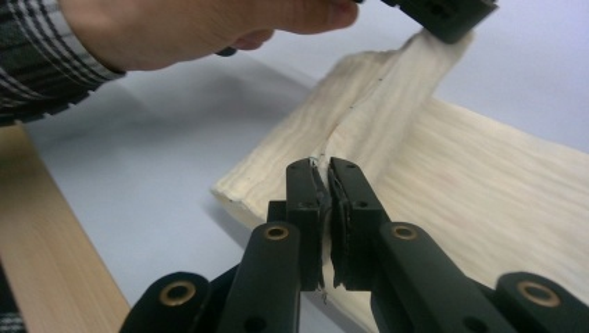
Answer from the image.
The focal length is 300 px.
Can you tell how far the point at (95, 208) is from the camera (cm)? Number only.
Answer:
18.5
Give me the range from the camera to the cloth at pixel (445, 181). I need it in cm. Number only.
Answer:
17.4
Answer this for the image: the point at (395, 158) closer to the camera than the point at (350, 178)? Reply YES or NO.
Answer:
NO
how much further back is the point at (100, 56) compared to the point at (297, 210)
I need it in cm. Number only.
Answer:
8.1
